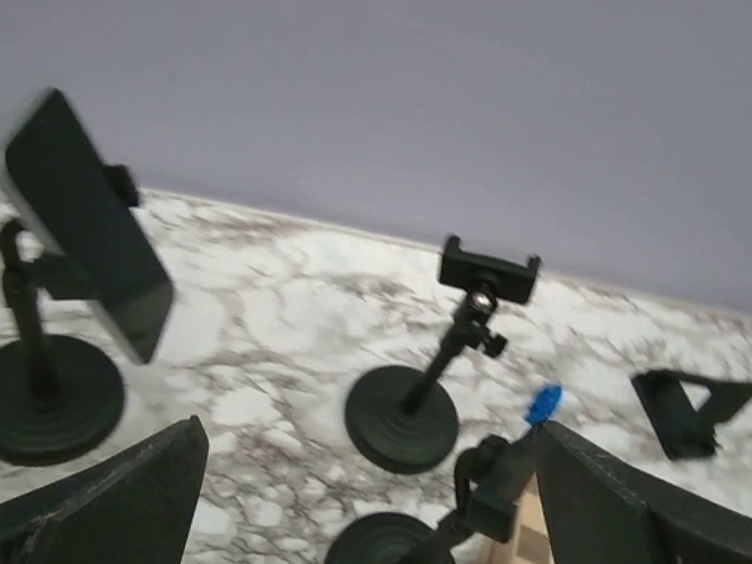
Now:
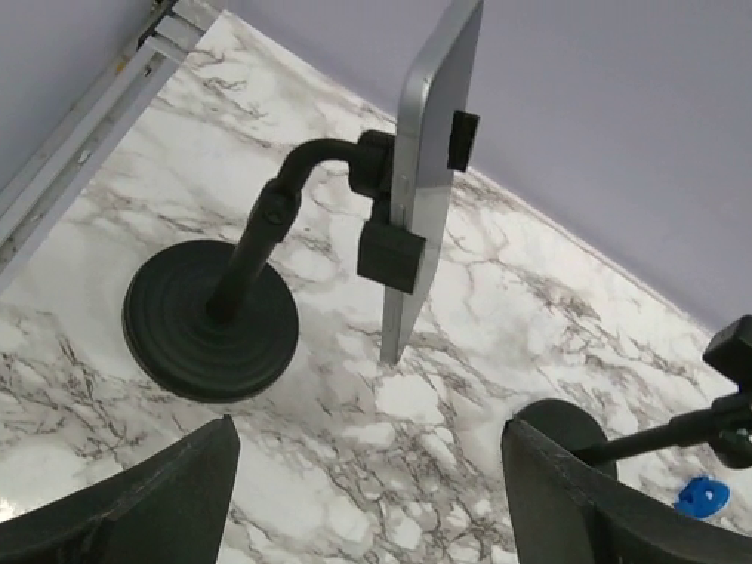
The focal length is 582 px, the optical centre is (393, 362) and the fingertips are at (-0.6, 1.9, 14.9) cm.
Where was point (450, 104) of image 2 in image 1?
[80, 163]
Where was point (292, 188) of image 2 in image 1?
[16, 265]
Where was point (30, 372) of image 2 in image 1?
out of view
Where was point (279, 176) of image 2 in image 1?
[4, 261]
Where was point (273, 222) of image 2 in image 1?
[16, 294]
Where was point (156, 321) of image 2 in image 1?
out of view
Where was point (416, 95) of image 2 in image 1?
out of view
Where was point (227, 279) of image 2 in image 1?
[31, 360]
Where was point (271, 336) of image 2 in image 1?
[98, 394]
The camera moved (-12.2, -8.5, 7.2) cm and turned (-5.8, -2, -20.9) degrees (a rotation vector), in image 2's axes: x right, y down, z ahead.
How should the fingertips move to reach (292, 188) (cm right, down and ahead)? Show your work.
Same point in image 1: (16, 265)
Lens distortion: small
With the camera's turn undone = (16, 265) rotated by (5.8, 2, 20.9) degrees = (102, 79)
Parallax in x = 102 - 292 = -190 px
Pixels from centre = 102 - 393 = -291 px
Depth = (focal length * move right - pixels from centre * move ahead) / parallax = (582 * (-12.2) - (-291) * 7.2) / (-190) = (-7100.4 - (-2095.2)) / (-190) = -5005.2 / (-190) = 26.3 cm
Right of the camera = (x - centre x) * depth / focal length = (292 - 393) * 26.3 / 582 = -4.6 cm
Down from the camera = (y - centre y) * depth / focal length = (188 - 362) * 26.3 / 582 = -7.9 cm
Offset = (right, down, depth) - fingertips = (-4.6, -7.9, 26.3) - (-0.6, 1.9, 14.9) = (-4.0, -9.8, 11.4) cm
Between the fingers? no
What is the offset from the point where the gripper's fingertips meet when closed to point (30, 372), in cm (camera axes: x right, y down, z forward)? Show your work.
Same point in image 1: out of view, so can't triangulate
Estimated depth: about 32.8 cm
Right of the camera: about -20.7 cm
Down from the camera: about 0.6 cm
Offset = (right, down, depth) - fingertips = (-20.7, 0.6, 32.8) - (-0.6, 1.9, 14.9) = (-20.1, -1.3, 17.9) cm
Between the fingers? no
